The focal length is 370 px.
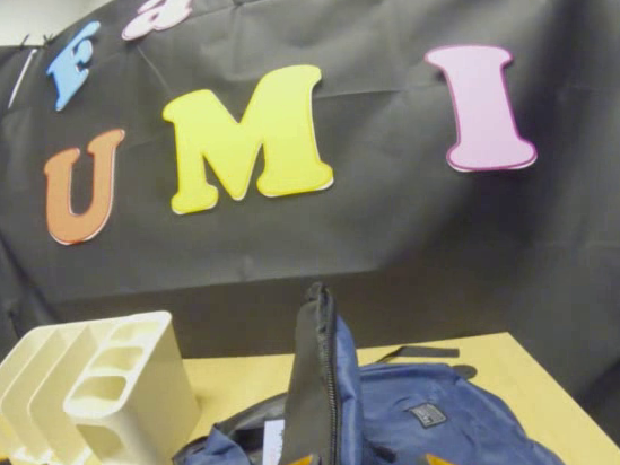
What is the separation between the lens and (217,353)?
0.775 m

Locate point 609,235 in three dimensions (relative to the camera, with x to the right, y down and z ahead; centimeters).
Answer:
(56.6, -3.9, 55.5)

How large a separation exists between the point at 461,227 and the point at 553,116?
0.318m

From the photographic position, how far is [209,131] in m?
0.756

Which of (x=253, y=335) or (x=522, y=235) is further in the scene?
(x=253, y=335)

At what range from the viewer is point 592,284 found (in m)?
0.577

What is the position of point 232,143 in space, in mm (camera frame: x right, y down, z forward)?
(-162, -216, 746)

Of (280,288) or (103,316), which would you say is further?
(103,316)

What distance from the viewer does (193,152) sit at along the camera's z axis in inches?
30.18

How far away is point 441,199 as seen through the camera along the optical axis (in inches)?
25.28

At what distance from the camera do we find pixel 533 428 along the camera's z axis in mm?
367

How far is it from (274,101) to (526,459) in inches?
30.75

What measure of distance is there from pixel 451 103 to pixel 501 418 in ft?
1.953

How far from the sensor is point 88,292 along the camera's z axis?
0.830 metres

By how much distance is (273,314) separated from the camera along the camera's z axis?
0.743 metres

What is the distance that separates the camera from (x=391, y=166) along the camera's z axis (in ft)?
2.180

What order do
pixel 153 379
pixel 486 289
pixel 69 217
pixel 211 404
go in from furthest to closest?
pixel 69 217, pixel 486 289, pixel 211 404, pixel 153 379

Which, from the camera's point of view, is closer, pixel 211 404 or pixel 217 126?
pixel 211 404

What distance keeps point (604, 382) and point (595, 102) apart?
685 mm

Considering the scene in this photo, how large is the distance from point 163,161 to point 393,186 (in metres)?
0.500

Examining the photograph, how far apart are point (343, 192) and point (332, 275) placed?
0.181 metres

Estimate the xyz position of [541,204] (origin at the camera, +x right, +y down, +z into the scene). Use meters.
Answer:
(0.420, -0.085, 0.600)

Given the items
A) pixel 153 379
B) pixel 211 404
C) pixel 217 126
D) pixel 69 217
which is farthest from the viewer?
pixel 69 217
